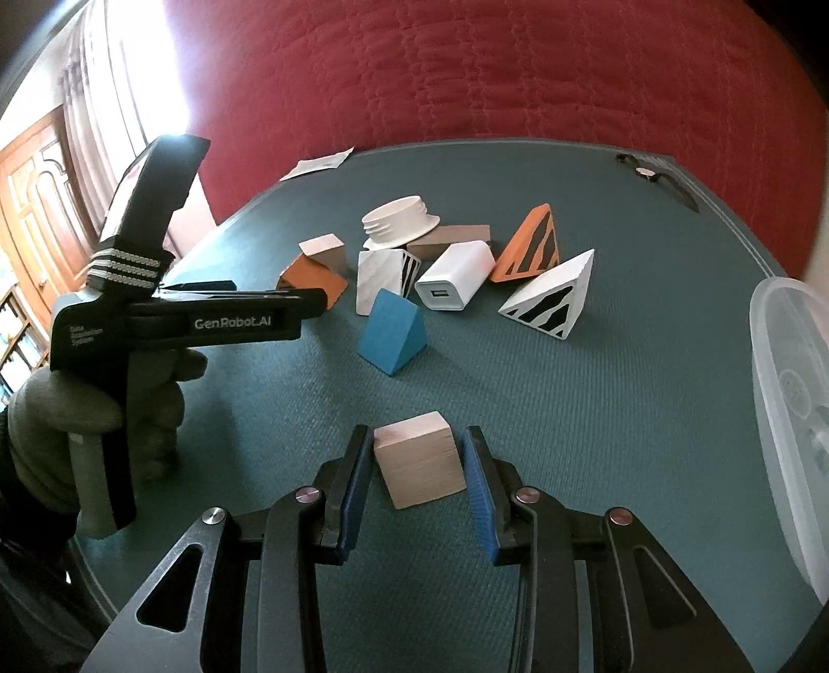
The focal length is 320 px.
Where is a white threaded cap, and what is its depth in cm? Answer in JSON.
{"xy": [400, 221], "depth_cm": 21.8}
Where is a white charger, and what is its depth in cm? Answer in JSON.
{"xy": [456, 283], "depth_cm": 16.6}
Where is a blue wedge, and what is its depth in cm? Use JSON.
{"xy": [393, 334], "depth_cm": 15.9}
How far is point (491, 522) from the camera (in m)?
0.069
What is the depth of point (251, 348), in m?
0.199
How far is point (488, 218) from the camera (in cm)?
25.5
